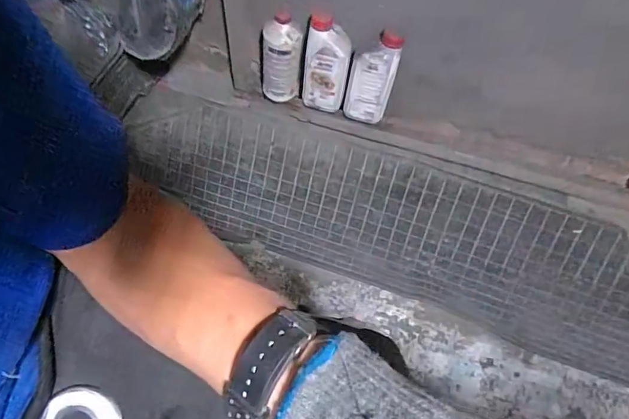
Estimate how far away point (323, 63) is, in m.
0.985
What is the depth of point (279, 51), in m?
0.988
